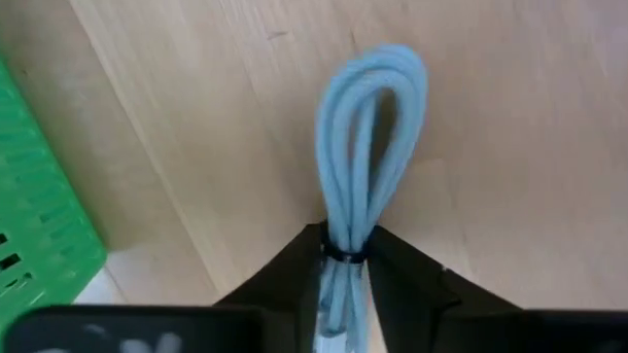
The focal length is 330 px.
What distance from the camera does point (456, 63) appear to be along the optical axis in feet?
0.26

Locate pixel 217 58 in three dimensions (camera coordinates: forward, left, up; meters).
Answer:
(0.093, 0.027, 0.033)

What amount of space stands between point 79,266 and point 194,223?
0.147ft

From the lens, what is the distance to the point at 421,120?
8.3 cm

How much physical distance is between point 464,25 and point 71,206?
0.14 m

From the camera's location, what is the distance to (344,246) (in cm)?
9.0

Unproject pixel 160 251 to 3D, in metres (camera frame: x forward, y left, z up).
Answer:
(0.124, 0.058, -0.028)

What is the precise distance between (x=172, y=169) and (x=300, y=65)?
0.06 metres

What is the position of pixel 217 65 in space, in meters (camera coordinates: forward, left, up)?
(0.094, 0.027, 0.031)

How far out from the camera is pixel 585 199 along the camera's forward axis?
0.268 feet

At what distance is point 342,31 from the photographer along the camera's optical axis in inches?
3.26

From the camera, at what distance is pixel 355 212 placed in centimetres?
8.7

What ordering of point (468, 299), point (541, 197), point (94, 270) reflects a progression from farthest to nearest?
point (94, 270) → point (541, 197) → point (468, 299)

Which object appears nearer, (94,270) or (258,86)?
(258,86)

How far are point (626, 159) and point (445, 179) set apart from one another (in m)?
0.04

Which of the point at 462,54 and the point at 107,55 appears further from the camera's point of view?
the point at 107,55

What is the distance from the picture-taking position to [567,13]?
0.07 meters

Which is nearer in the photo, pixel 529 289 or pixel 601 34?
pixel 601 34

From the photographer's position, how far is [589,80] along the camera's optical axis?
73mm

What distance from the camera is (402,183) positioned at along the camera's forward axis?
0.301 ft

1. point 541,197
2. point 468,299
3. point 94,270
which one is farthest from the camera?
point 94,270

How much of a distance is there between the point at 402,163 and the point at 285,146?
0.03 m

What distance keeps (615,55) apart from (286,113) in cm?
7.6
